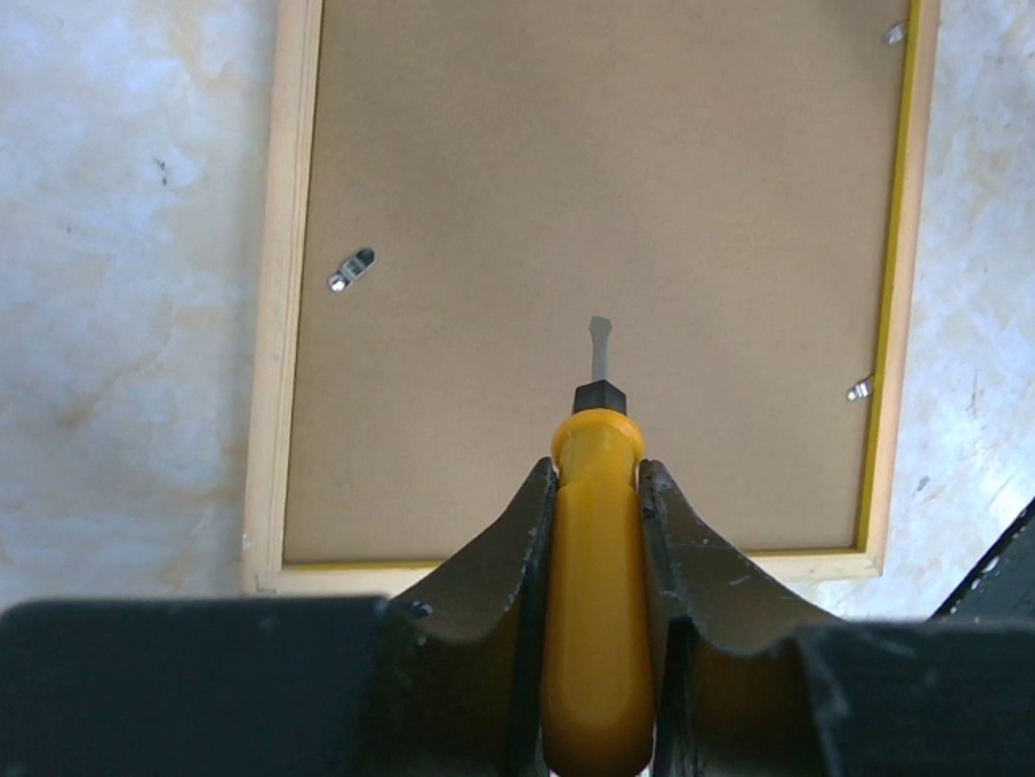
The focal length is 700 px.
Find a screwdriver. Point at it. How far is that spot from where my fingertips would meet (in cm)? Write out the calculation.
Where the fingertips would meet: at (603, 479), depth ≈ 14.9 cm
Screwdriver: at (599, 675), depth ≈ 8.7 cm
Ahead = object depth − fingertip depth = 8.7 − 14.9 = -6.2 cm
Right of the fingertips ≈ -0.1 cm
Down from the fingertips ≈ 1.6 cm
Straight-line distance = √(ahead² + right² + down²) = √((-6.2)² + (-0.1)² + 1.6²) = 6.4 cm
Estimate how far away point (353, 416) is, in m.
0.30
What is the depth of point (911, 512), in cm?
43.7
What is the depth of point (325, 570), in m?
0.30
